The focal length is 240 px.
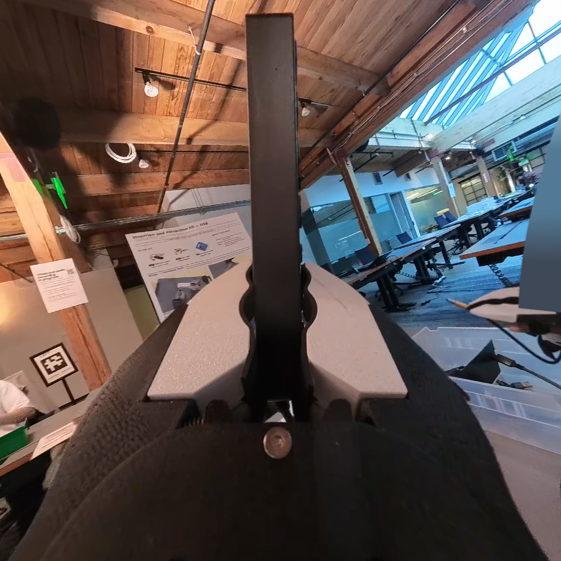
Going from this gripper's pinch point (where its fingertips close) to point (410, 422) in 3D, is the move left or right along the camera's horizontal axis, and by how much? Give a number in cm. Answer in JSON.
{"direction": "right", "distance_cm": 3.2}

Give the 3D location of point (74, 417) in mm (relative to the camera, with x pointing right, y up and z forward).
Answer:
(-1230, -818, 1406)

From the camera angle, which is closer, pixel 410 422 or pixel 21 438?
pixel 410 422

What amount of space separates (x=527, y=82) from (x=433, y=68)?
10.502ft

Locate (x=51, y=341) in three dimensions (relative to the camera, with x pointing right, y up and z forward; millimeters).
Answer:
(-4774, -1263, 4902)

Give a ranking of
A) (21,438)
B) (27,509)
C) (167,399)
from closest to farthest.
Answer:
(167,399)
(21,438)
(27,509)

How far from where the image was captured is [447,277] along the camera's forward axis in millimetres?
4091

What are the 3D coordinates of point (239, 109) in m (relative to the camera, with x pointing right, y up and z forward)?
(-0.577, 2.390, 3.282)

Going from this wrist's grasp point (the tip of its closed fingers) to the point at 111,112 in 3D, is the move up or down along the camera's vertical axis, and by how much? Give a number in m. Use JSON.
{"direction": "up", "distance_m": 1.852}

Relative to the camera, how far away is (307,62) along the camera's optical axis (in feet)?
8.956

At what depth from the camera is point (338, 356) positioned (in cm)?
7.2

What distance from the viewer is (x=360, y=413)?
0.064m

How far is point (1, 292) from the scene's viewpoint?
4.700 meters

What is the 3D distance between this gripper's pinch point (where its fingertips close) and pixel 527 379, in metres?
0.624

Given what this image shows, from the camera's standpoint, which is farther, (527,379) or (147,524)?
(527,379)

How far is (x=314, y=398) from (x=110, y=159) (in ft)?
14.446

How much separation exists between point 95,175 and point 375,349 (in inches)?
183.71

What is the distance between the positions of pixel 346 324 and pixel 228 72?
3598 mm

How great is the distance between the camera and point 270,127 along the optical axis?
0.326 feet

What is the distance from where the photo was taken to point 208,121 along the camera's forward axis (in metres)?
3.261

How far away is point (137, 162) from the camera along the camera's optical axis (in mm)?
3563

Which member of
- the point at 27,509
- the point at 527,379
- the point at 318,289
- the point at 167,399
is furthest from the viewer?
the point at 27,509

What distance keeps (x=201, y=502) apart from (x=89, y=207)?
5.605 m

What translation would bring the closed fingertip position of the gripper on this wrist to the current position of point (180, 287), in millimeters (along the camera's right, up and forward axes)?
(-225, -26, 386)

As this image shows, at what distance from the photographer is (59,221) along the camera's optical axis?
10.609 ft

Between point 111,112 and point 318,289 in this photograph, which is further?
point 111,112

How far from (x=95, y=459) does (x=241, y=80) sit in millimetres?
3769
